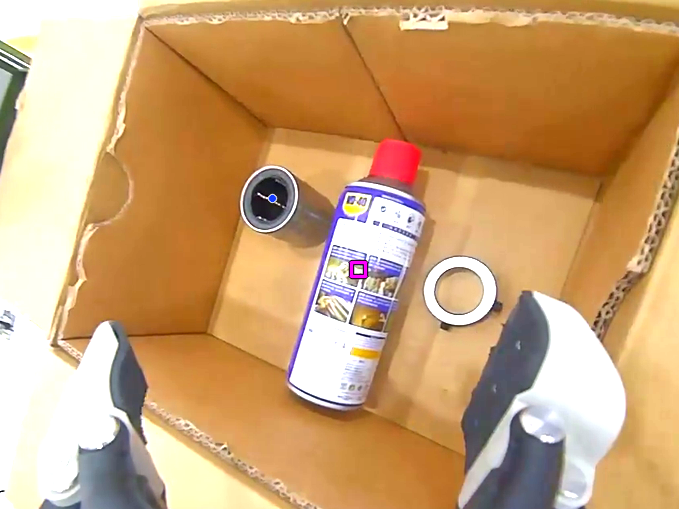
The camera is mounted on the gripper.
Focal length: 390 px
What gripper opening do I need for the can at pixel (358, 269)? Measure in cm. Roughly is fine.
6

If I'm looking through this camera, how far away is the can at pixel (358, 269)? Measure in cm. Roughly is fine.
27

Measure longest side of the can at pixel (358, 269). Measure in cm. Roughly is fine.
20

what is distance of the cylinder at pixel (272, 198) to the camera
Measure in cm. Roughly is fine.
30

